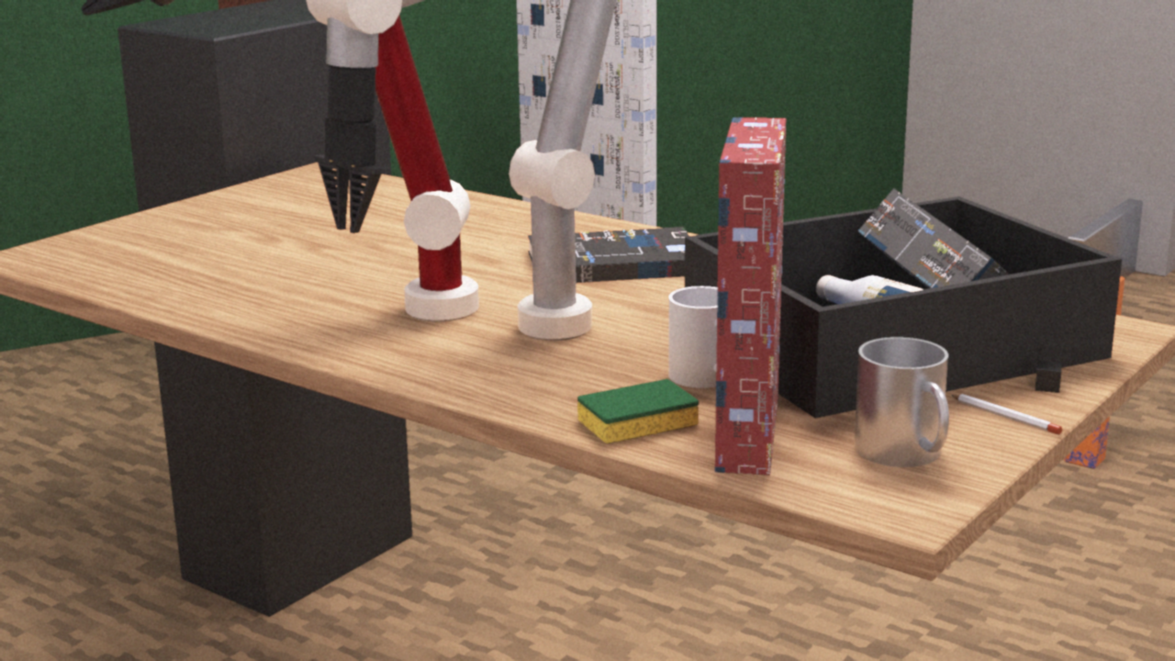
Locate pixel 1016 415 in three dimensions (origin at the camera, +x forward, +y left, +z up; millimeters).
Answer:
(1645, -449, -89)

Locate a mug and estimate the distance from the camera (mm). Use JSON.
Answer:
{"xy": [693, 336], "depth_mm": 1729}

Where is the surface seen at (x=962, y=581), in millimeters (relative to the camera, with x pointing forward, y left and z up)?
(3049, -728, -487)

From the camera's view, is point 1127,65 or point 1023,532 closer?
point 1023,532

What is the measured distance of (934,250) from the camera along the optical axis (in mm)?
1837

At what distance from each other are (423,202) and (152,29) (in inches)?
39.35

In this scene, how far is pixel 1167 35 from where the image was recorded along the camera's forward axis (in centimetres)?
456.7

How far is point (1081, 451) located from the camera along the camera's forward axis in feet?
11.536

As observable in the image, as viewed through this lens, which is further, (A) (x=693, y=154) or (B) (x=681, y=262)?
(A) (x=693, y=154)

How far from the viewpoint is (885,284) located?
181.7cm

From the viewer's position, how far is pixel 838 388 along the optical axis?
5.459 ft

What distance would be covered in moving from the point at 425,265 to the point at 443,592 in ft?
4.031

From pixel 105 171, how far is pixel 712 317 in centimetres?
298.1

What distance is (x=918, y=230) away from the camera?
186.7 cm

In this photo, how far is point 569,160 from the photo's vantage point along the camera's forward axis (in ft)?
6.002

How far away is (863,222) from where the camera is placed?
6.458 ft

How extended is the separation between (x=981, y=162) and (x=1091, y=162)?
0.355m

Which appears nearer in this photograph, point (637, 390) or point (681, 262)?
point (637, 390)
